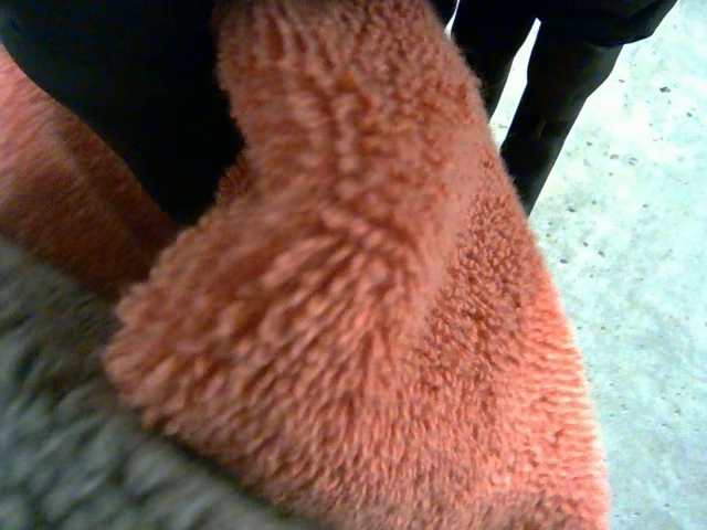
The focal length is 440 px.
Q: i need the depth for the spot at pixel <658, 94>
A rough figure will do.
A: 628 mm.
Q: What's the depth of the spot at pixel <586, 125> in this frame? A rough figure will do.
A: 603 mm.
Q: How far into the scene is the spot at pixel <645, 413>, counting from the camera? A rough figure will do.
A: 502 mm.
Q: If I'm looking through this camera, how far away is the spot at pixel <661, 262>? A rough figure will do.
A: 555 mm.
